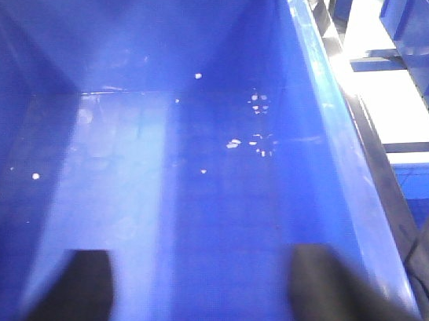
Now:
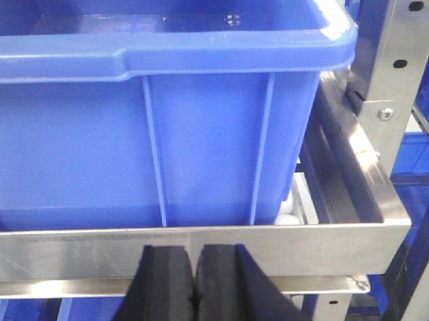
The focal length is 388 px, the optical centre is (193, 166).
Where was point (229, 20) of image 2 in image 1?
[254, 103]
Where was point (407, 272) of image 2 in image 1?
out of view
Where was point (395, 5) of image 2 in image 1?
out of view
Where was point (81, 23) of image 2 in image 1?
[81, 104]
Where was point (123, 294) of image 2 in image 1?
out of view
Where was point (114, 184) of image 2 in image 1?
out of view
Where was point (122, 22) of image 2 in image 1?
[129, 106]
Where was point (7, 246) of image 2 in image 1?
out of view
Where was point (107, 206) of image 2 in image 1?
out of view
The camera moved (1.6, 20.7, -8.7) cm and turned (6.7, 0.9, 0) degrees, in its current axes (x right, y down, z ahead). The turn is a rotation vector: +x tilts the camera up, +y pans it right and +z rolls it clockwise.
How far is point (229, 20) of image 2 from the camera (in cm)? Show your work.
Match in image 1: (254, 103)
Lens distortion: small
With the camera's turn undone = (254, 103) rotated by (-6.7, -0.9, 0) degrees = (247, 149)
Disparity in y = 149 − 20 = 129 px
Pixels from centre = 149 − 166 = -17 px
Depth = (focal length × move down − pixels from centre × move ahead) ÷ disparity = (388 × 20.7 − (-17) × (-8.7)) ÷ 129 = (8031.6 − 147.9) ÷ 129 = 7883.7 ÷ 129 = 61.1 cm
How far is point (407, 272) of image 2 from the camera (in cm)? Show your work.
Match in image 1: out of view, so can't triangulate
Estimated depth ≈ 50.3 cm
